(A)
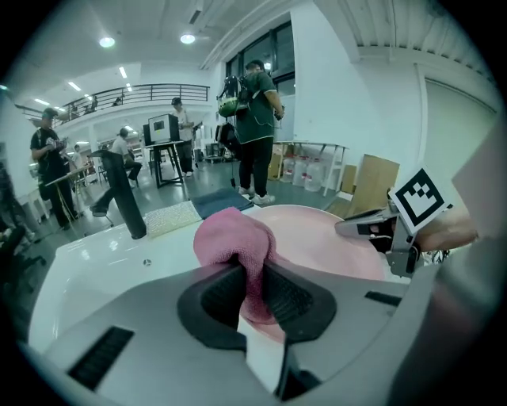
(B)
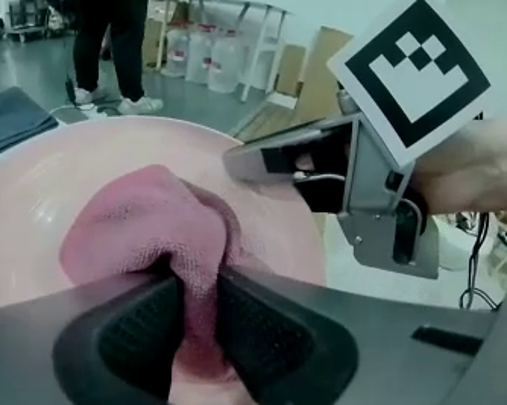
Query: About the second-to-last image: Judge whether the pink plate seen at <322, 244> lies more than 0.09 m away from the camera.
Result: Yes
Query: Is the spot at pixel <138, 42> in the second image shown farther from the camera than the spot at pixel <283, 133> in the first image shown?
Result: No
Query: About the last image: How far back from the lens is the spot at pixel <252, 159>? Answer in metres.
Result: 0.20
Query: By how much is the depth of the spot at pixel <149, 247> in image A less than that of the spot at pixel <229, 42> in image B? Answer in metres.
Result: 1.36
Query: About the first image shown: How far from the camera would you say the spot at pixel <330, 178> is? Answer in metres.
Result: 1.56
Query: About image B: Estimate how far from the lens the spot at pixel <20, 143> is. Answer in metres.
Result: 0.17
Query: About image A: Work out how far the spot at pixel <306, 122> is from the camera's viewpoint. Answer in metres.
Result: 2.09
